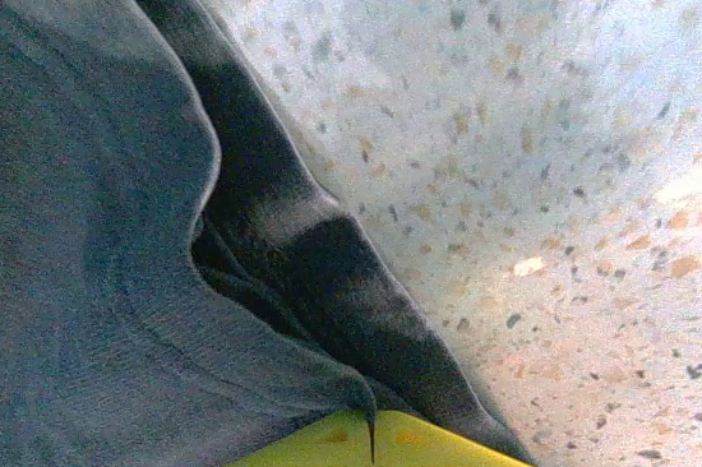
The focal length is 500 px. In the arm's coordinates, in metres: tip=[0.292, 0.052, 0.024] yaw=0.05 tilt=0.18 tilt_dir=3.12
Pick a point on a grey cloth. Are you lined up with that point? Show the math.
Grey cloth: pixel (119, 377)
Where the gripper would land: (380, 411)
Error right in the image ≈ -0.052 m
Error up in the image ≈ 0.007 m
Image right, in the arm's axes = (cos(yaw), sin(yaw)) = (cos(0.05), sin(0.05)) = (0.999, 0.050)
Image up, in the arm's axes = (-sin(yaw), cos(yaw)) = (-0.050, 0.999)
Move = error right × image right + error up × image up = -0.052 × (0.999, 0.050) + 0.007 × (-0.050, 0.999) = (-0.052, 0.004) m
New position = tip + move = (0.292, 0.052) + (-0.052, 0.004) = (0.240, 0.056) m
Distance to move = √((-0.052)² + 0.004²) = 0.052 m
Lined up (within 0.02 m)? 0.052 ≥ 0.02, so no
